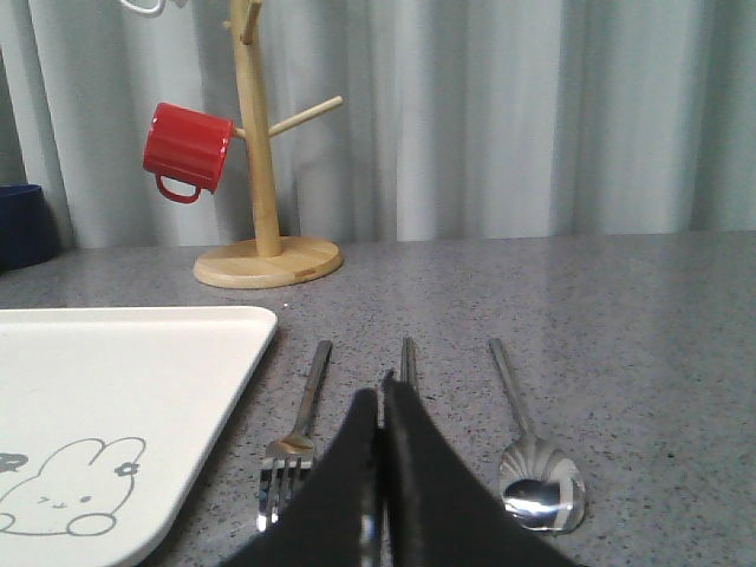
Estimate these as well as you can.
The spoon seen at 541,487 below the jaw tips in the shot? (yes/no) Yes.
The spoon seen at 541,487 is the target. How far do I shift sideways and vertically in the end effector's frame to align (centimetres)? The in-plane displacement from the gripper axis to the spoon seen at 541,487 amounts to 6.9 centimetres right and 10.8 centimetres down.
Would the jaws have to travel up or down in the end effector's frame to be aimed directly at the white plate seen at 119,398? In the gripper frame, pointing straight at the white plate seen at 119,398 requires the gripper to move down.
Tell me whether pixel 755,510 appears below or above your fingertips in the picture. Pixel 755,510 appears below the fingertips in the picture.
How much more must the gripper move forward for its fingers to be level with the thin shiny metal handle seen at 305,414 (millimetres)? To be level with the thin shiny metal handle seen at 305,414, the gripper must still advance 180 millimetres.
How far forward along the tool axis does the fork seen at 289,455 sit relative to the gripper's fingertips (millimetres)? Moving straight along its axis, the tool tip reaches the level of the fork seen at 289,455 after 121 millimetres.
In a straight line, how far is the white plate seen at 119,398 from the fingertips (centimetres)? The distance separating the white plate seen at 119,398 from the fingertips is 29.0 centimetres.
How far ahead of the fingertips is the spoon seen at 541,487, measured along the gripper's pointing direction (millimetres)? Along the gripper's pointing direction, the spoon seen at 541,487 lies ahead of the fingertips by 109 millimetres.
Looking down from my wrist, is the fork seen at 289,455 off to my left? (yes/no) yes
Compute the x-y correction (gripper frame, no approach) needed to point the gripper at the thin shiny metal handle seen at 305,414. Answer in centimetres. The sideways and vertical offset from the gripper's axis to the thin shiny metal handle seen at 305,414 is 4.3 centimetres left and 12.0 centimetres down.
